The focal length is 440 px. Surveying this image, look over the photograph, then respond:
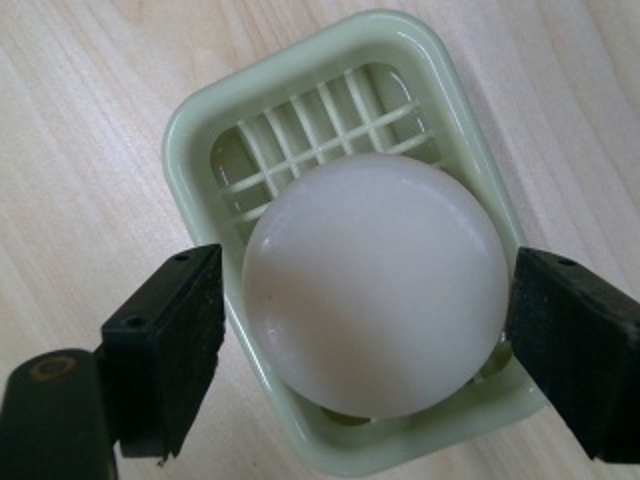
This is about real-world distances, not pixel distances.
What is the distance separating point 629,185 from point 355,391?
11.6cm

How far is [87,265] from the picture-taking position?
0.162 m

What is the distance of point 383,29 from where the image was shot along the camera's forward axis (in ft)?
0.373

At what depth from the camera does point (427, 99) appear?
4.61 inches

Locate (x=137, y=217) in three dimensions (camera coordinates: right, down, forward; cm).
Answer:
(-6.6, -0.8, 15.8)

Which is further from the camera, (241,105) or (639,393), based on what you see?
(241,105)

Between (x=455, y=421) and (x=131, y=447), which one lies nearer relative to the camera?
(x=131, y=447)

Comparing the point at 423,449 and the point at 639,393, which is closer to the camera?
the point at 639,393

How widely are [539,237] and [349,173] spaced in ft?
0.313

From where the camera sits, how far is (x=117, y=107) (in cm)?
15.4

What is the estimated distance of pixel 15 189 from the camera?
6.34 inches

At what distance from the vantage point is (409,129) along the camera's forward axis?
0.134 m

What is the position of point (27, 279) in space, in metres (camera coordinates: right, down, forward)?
(-0.111, 0.015, 0.165)

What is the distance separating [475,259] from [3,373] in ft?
0.602

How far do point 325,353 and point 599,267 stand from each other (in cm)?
10.5

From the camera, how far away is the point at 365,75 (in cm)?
13.1

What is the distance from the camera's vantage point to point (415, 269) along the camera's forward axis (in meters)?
0.084

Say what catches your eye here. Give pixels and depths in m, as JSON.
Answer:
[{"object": "pale green slotted tray", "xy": [201, 129], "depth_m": 0.123}, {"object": "white ball", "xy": [377, 281], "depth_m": 0.092}]
